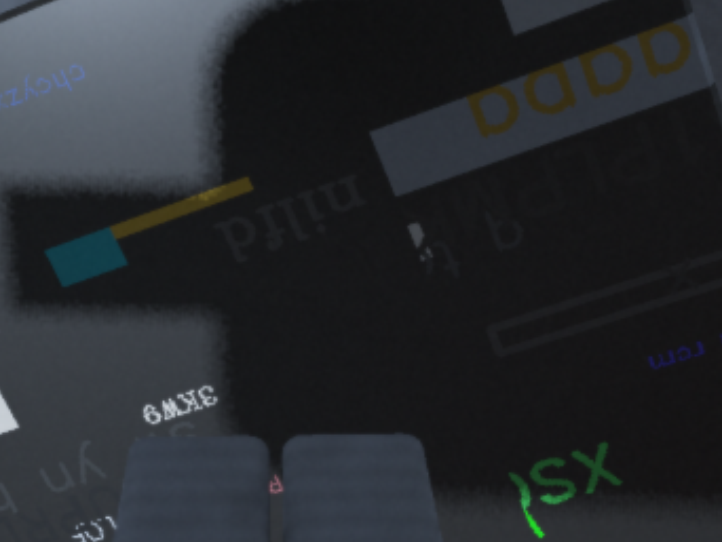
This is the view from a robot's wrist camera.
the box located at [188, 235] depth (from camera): 0.141 m.
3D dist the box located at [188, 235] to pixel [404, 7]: 0.035 m.
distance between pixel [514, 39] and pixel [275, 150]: 0.028 m.
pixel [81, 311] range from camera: 0.145 m.
